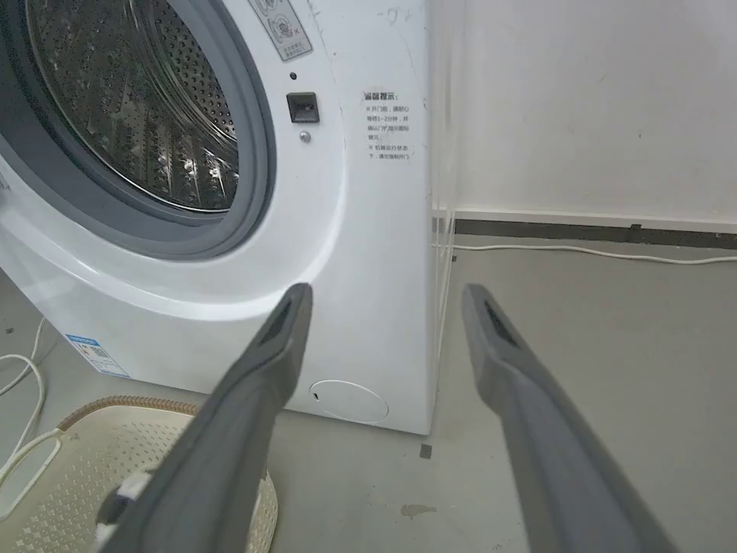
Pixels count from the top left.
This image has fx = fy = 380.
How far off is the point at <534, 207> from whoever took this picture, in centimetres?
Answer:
About 83.4 cm from the camera.
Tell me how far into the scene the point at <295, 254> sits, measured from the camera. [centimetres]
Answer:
It's about 38.3 cm away.
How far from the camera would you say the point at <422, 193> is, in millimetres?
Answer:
Maybe 281 mm.
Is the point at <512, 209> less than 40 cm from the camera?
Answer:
no
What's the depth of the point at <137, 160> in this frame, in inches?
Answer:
The depth is 19.6 in.
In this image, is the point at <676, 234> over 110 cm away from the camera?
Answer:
no
